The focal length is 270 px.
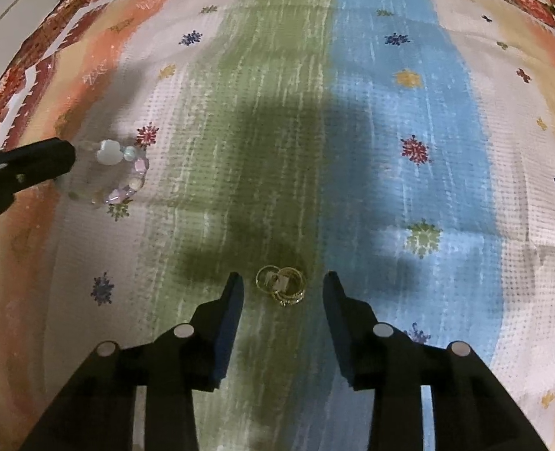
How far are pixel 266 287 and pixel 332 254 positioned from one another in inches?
1.51

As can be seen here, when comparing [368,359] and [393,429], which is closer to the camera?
[393,429]

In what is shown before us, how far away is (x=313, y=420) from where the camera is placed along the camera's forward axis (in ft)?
0.37

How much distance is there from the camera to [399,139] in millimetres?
148

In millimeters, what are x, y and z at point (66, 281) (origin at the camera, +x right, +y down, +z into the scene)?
(-160, 44, 152)

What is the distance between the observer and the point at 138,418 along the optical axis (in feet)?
0.39

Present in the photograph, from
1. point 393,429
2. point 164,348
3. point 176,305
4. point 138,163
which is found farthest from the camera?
point 138,163

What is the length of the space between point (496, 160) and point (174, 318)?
0.760 feet

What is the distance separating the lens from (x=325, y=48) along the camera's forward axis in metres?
0.18

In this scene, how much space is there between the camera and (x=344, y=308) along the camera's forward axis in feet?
0.30

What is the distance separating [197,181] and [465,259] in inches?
6.57

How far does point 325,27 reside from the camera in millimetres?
184

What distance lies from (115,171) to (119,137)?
0.099ft

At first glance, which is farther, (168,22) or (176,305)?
(168,22)

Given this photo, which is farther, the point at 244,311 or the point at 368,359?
the point at 244,311

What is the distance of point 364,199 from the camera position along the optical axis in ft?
0.46

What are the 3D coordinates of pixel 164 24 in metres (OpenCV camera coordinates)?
(-0.131, -0.227, 0.218)

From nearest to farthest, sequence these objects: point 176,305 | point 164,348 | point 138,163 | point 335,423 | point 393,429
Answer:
point 393,429 → point 164,348 → point 335,423 → point 176,305 → point 138,163

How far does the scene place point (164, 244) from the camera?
5.90 inches

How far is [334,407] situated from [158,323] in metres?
0.11

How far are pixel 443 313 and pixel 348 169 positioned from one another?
3.90 inches

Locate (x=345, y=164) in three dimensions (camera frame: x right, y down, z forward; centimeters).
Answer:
(3.9, -3.5, 14.8)

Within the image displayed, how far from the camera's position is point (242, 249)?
14.4cm
